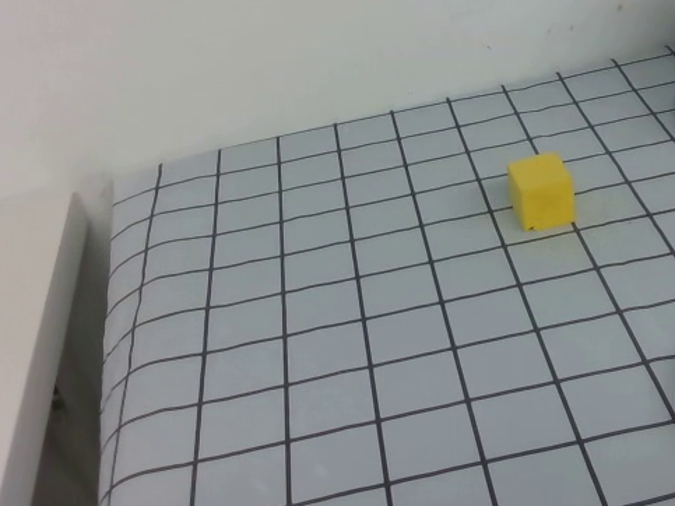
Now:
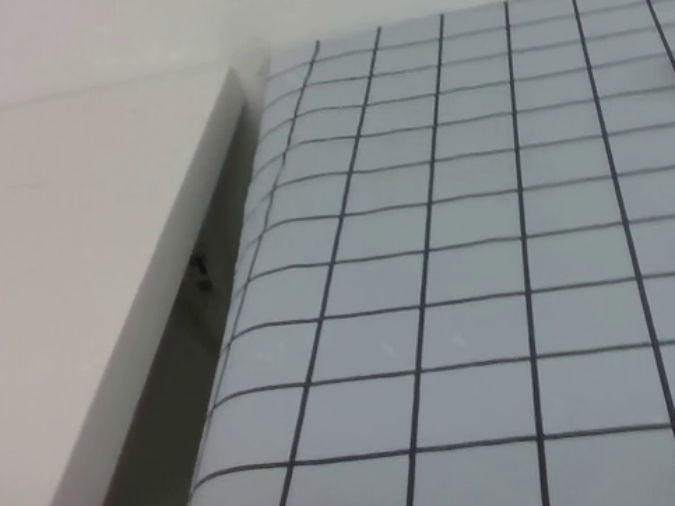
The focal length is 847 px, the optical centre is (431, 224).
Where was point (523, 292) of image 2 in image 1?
[374, 421]
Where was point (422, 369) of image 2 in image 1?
[293, 504]
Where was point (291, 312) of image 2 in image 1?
[166, 457]
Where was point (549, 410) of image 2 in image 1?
out of view
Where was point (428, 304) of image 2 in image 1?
[292, 438]
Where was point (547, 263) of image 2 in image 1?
[392, 390]
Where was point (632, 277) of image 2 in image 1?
[462, 400]
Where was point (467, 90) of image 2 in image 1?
[308, 217]
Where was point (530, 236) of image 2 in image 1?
[376, 365]
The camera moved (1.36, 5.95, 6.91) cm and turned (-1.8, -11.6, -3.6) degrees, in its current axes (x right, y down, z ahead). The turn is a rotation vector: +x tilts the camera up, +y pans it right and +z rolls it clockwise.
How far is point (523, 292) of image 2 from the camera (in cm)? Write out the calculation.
In image 1: (374, 421)
Lens distortion: small
With the camera's turn undone = (374, 421) rotated by (1.8, 11.6, 3.6) degrees = (534, 396)
Shift in y = 396 − 292 = 104 px
Pixels from centre = 396 − 224 = 172 px
Depth = (focal length × move down − pixels from centre × move ahead) ÷ shift = (847 × 5.95 − 172 × 6.91) ÷ 104 = (5039.65 − 1188.52) ÷ 104 = 3851.13 ÷ 104 = 37.0 cm
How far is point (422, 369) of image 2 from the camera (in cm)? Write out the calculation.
In image 1: (293, 504)
Lens distortion: small
With the camera's turn undone = (293, 504) rotated by (1.8, 11.6, 3.6) degrees = (450, 467)
Shift in y = 467 − 369 = 98 px
Pixels from centre = 467 − 224 = 243 px
Depth = (focal length × move down − pixels from centre × move ahead) ÷ shift = (847 × 5.95 − 243 × 6.91) ÷ 98 = (5039.65 − 1679.13) ÷ 98 = 3360.52 ÷ 98 = 34.3 cm
